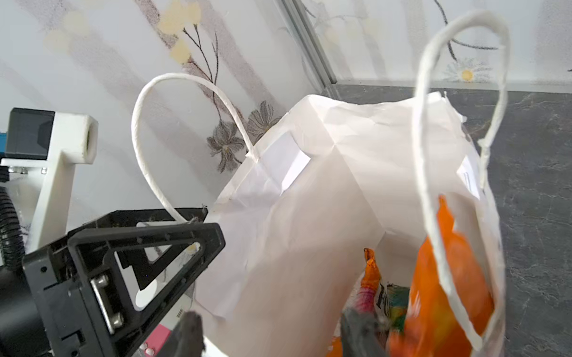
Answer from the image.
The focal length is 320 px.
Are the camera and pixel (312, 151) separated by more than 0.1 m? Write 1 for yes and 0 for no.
1
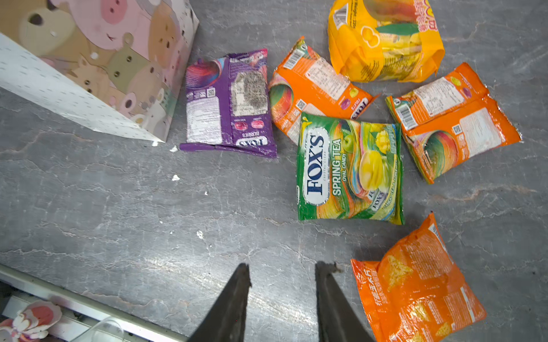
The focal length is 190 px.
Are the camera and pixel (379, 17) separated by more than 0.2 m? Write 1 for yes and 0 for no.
1
